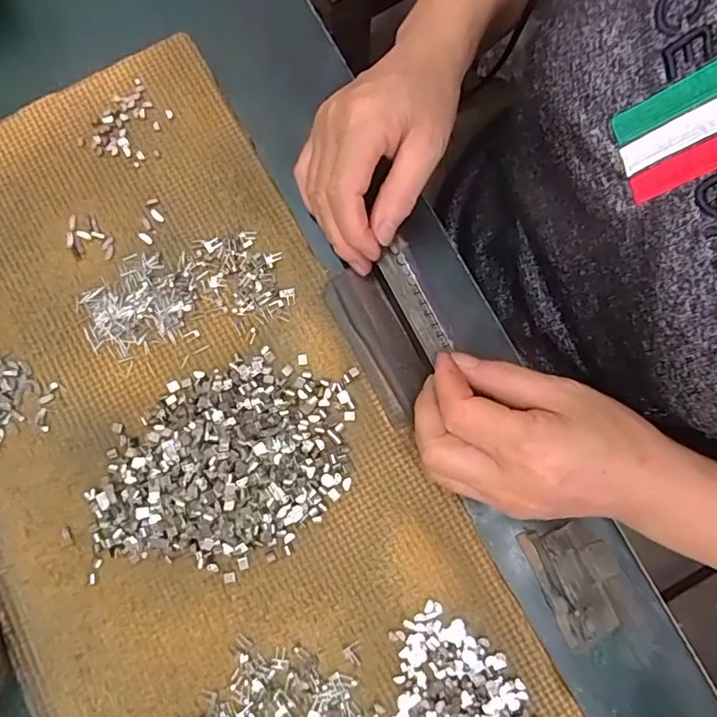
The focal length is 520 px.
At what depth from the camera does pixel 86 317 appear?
327mm

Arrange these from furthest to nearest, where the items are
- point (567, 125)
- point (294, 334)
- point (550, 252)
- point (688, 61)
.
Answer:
point (294, 334) > point (550, 252) > point (567, 125) > point (688, 61)

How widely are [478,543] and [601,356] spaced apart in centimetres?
12.6

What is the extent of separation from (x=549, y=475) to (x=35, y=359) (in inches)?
11.98

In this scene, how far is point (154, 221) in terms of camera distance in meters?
0.34

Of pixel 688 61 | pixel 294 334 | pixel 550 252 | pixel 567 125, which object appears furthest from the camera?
pixel 294 334

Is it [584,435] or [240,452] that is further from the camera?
[240,452]

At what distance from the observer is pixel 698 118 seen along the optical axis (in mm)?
210

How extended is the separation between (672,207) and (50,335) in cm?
34.7

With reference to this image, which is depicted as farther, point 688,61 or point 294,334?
point 294,334

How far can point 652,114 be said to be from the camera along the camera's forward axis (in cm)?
22.1

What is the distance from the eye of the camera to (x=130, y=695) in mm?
292

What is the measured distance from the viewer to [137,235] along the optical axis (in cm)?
33.5

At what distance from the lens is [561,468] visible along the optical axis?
23.4 centimetres

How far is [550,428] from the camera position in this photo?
24.1 cm

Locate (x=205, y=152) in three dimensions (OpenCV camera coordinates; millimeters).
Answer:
(-101, -136, 344)

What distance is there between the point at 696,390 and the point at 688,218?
75 millimetres

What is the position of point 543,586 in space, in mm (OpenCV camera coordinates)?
(108, 133, 305)

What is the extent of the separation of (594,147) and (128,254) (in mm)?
274

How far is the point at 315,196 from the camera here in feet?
0.99

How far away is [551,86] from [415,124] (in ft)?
0.23

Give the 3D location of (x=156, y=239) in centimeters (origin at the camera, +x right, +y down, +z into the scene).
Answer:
(-13.0, -7.7, 33.5)

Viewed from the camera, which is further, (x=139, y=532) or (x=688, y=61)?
(x=139, y=532)
